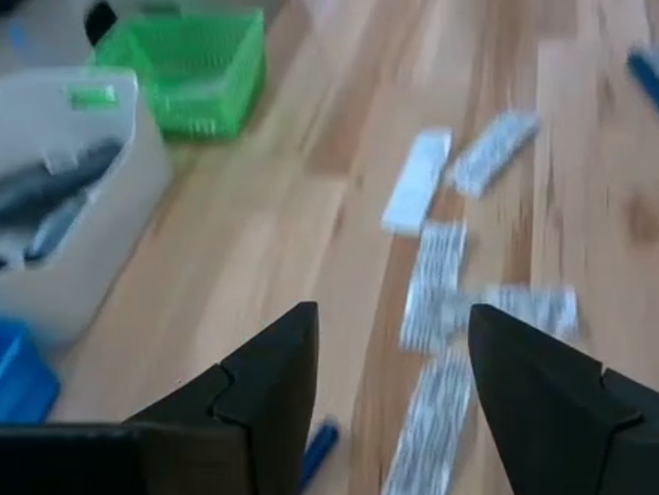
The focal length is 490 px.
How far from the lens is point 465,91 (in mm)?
394

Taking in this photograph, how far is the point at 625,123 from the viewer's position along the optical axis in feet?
1.109

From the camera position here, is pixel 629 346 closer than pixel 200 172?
Yes

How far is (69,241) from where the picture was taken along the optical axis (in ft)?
1.000

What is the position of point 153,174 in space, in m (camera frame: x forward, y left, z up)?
(0.377, 0.135, 0.056)

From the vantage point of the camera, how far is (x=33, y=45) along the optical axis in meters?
2.716

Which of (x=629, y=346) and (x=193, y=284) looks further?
(x=193, y=284)

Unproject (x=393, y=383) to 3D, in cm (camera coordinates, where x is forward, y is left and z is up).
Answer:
(26.4, -3.5, -7.5)

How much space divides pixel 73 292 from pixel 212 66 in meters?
0.267

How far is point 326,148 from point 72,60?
2646 millimetres

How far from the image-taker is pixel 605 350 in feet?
0.817

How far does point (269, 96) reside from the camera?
449 millimetres

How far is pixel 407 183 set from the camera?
0.347m

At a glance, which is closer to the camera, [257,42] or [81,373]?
[81,373]

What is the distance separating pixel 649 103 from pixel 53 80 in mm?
457

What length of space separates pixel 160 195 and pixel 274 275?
0.132 m

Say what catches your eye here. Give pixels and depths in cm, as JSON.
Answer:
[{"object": "green bin", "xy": [193, 66], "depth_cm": 48.4}]

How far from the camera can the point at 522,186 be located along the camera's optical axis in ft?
1.066
